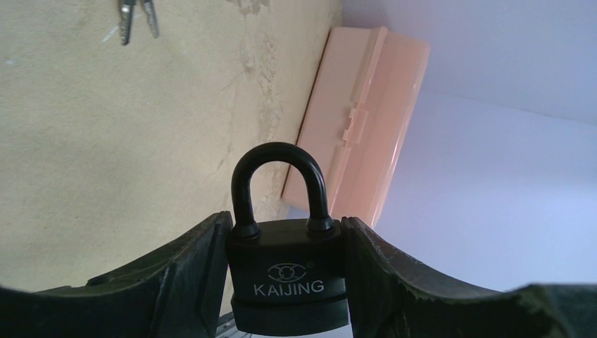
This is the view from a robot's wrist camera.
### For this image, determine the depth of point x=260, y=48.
15.3 in

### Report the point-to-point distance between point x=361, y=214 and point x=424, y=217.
10.4 in

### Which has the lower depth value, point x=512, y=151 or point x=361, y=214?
Point x=361, y=214

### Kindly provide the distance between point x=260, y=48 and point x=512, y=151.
29.5 in

